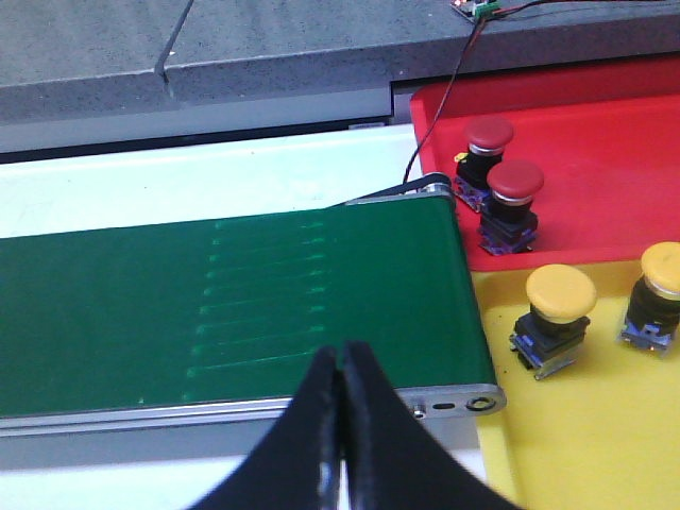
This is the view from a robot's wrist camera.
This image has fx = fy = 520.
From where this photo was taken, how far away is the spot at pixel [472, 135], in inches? approximately 15.9 inches
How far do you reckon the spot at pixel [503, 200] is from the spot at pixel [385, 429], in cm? approximately 31.1 centimeters
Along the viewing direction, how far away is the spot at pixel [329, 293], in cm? approximately 33.0 centimeters
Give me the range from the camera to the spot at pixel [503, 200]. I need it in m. approximately 0.366 meters
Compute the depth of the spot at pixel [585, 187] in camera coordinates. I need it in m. approximately 0.451 meters
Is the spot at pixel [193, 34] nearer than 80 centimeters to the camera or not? yes
